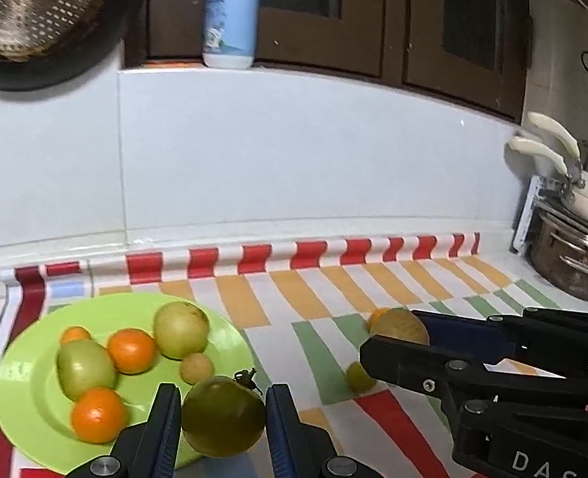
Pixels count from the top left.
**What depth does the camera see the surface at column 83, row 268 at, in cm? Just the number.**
38.5

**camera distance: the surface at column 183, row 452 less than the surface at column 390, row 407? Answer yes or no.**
yes

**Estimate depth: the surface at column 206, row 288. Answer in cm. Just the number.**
43.6

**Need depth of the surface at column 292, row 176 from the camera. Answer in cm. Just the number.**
48.2

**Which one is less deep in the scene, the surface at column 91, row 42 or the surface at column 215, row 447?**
surface at column 215, row 447

